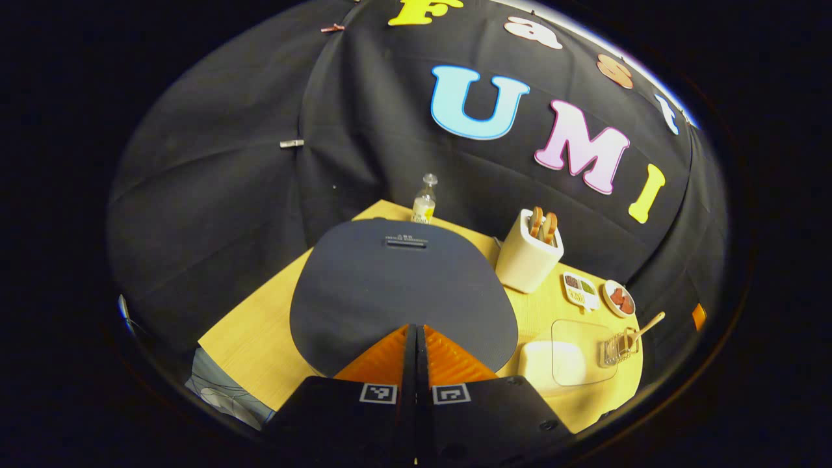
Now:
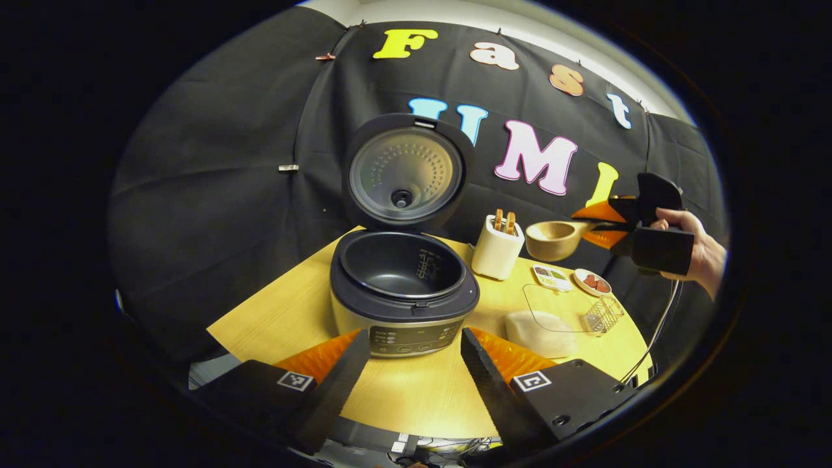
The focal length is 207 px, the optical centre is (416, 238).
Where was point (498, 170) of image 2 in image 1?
[538, 156]
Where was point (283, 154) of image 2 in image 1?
[286, 129]
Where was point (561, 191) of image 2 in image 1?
[607, 189]
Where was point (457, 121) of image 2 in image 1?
[493, 94]
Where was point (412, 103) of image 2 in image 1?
[436, 70]
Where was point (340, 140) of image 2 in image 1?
[351, 112]
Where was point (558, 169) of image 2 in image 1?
[606, 164]
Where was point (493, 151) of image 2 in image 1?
[534, 132]
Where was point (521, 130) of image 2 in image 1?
[569, 114]
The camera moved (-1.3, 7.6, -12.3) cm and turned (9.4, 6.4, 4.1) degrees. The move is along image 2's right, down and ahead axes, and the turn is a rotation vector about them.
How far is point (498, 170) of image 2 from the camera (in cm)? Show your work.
Match in image 1: (538, 156)
Lens distortion: too large to triangulate
Estimated depth ≈ 76.4 cm
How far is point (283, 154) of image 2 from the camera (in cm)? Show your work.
Match in image 1: (286, 129)
Lens distortion: too large to triangulate
Estimated depth ≈ 70.1 cm
